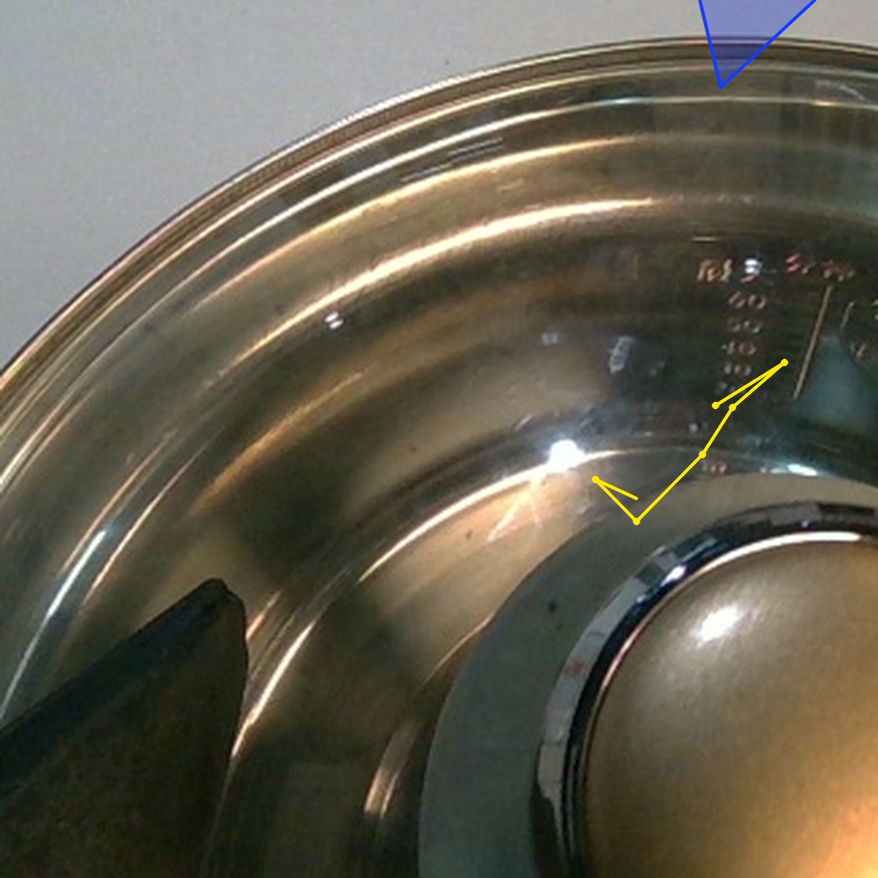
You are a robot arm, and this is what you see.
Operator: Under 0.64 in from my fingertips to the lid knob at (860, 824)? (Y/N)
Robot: N.
